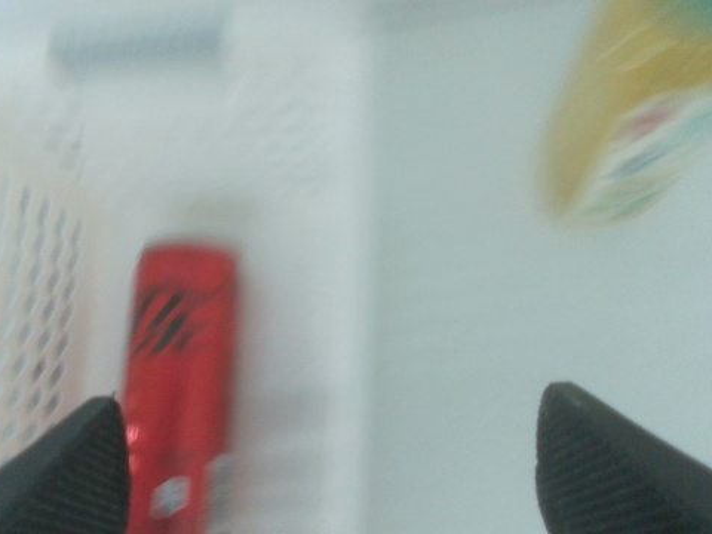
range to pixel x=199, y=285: 12.7 in
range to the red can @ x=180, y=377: 12.1 in
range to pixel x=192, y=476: 11.6 in
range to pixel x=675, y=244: 14.2 in
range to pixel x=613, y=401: 13.5 in
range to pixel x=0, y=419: 11.7 in
